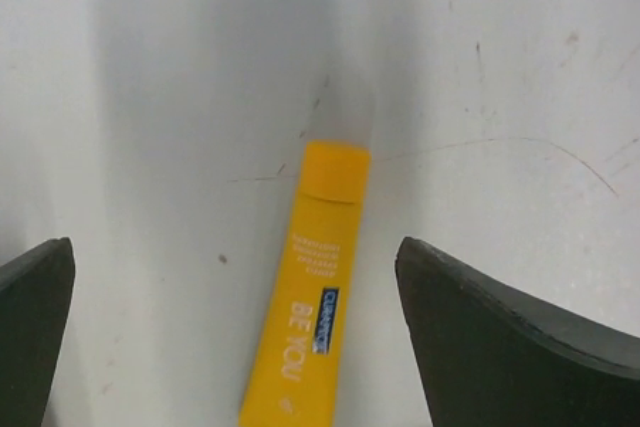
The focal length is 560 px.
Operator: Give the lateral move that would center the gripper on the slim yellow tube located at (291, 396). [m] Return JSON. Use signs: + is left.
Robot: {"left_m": -0.026}
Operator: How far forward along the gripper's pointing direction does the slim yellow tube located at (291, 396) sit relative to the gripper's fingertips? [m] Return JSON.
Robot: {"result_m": 0.007}
